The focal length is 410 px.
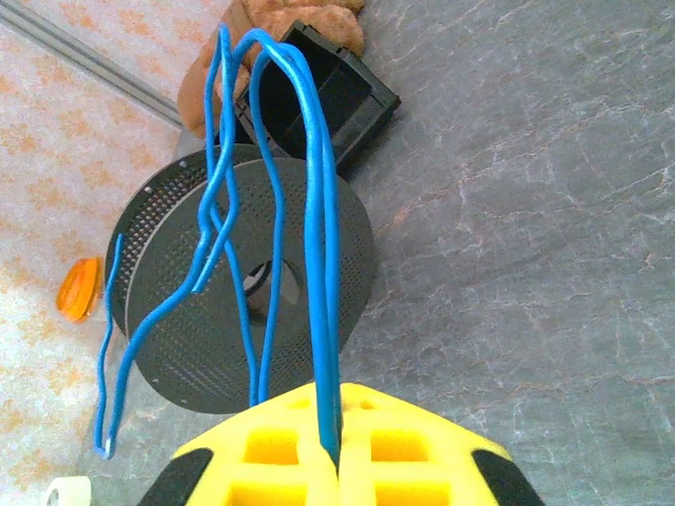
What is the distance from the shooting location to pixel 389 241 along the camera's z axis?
382 millimetres

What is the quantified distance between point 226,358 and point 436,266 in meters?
0.18

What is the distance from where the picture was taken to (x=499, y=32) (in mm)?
381

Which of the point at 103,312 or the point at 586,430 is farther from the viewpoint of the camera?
the point at 103,312

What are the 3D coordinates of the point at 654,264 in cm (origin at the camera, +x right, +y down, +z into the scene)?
(18.8, 0.9, 24.6)

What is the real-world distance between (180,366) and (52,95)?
2.266 ft

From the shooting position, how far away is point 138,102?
823 mm

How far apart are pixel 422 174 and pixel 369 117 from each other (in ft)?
0.26

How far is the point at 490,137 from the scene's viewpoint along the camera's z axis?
349 mm

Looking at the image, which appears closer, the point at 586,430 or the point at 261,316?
the point at 586,430

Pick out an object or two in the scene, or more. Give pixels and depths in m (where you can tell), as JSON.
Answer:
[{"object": "blue cable", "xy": [317, 211]}, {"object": "spool", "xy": [200, 337], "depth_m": 0.273}]

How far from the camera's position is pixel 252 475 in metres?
0.06

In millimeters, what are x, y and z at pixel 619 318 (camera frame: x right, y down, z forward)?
(169, 42, 248)

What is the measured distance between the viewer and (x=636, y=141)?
275 mm

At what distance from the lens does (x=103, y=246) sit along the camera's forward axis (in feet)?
2.49

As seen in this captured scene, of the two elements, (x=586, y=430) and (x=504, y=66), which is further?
(x=504, y=66)

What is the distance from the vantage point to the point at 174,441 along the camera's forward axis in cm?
48.9

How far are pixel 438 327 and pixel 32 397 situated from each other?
686 mm
